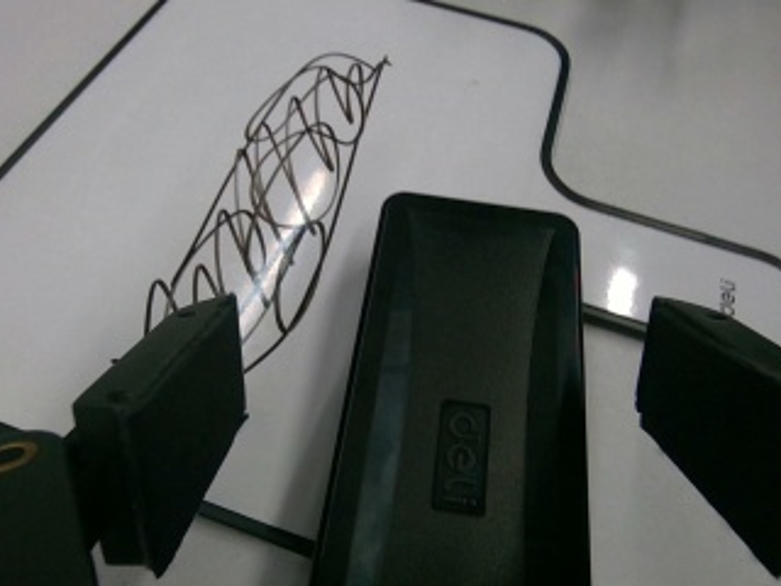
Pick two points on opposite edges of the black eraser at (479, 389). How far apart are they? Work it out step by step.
Real span ~ 4.9 cm
Edge pixels: (347, 389), (584, 389)
Span in pixels = 584 - 347 = 237 px
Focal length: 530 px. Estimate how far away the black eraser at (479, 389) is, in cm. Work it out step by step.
Depth = focal length * real span / span in pixels = 530 * 4.9 / 237 = 11.0 cm
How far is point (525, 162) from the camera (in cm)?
17.7
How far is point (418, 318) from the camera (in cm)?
11.4
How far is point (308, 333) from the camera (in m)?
0.143
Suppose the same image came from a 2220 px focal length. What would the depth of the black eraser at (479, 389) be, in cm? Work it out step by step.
Depth = focal length * real span / span in pixels = 2220 * 4.9 / 237 = 45.9 cm
